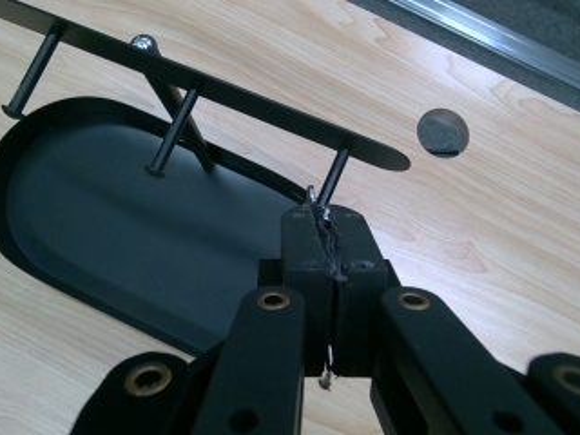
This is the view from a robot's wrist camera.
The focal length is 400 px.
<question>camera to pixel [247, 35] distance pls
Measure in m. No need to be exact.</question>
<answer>In this image, the depth of pixel [247, 35] is roughly 0.38 metres.</answer>
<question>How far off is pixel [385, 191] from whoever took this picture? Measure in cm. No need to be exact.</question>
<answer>Measured from the camera, pixel [385, 191] is 35 centimetres away.</answer>
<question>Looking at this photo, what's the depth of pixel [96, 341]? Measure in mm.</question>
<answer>Pixel [96, 341] has a depth from the camera of 312 millimetres.</answer>
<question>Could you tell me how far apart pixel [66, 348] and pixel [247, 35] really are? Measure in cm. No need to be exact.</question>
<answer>Taking depth into account, pixel [66, 348] and pixel [247, 35] are 32 centimetres apart.</answer>
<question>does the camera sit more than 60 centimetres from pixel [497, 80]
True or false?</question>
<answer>false</answer>
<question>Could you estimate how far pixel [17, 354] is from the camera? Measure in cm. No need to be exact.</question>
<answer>The distance between the lens and pixel [17, 354] is 31 centimetres.</answer>
